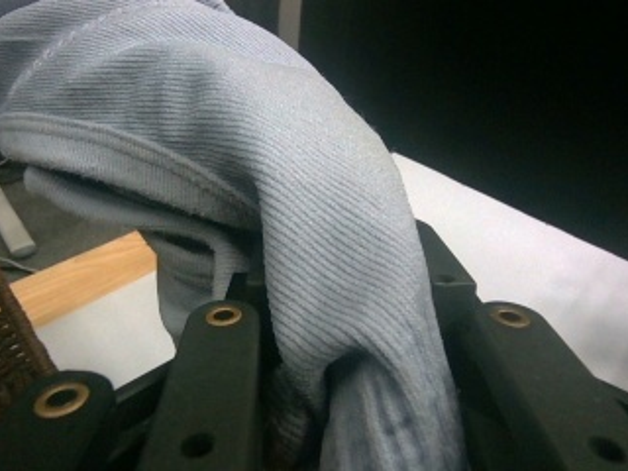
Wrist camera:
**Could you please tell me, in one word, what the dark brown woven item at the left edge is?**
Basket

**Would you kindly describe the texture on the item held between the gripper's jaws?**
It has fine, parallel ribbed lines running across its surface.

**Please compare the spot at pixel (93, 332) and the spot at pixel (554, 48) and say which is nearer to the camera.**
The spot at pixel (93, 332).

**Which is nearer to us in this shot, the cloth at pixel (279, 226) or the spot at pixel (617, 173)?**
The cloth at pixel (279, 226).

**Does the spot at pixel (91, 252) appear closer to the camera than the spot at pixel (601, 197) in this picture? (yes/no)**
Yes.

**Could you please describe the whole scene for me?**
A black gripper with brass-colored rings at its joints is holding a piece of pale blue-grey ribbed fabric, which drapes up and over to the left. Behind it are a white surface, a strip of light wood and a large dark area at the upper right. Part of a brown woven item shows at the left edge.

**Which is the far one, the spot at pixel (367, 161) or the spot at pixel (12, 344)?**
The spot at pixel (12, 344).

